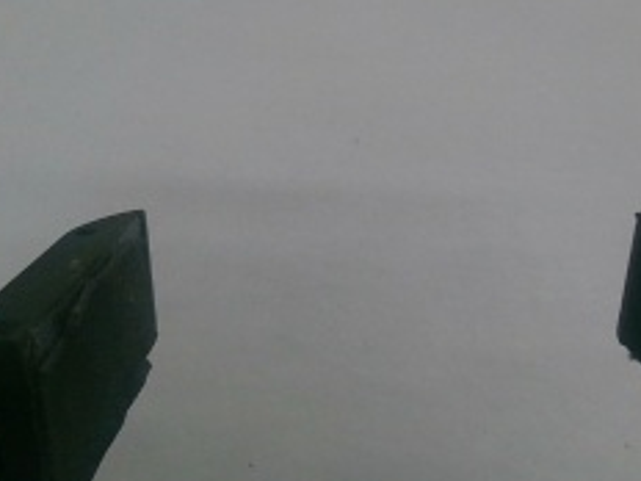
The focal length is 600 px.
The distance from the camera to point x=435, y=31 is 0.232 meters.
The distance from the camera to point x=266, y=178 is 0.176 meters.
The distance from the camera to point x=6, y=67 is 0.191 meters.
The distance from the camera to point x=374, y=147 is 0.189 meters.
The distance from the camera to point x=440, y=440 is 0.135 meters.
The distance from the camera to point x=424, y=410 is 0.139 meters.
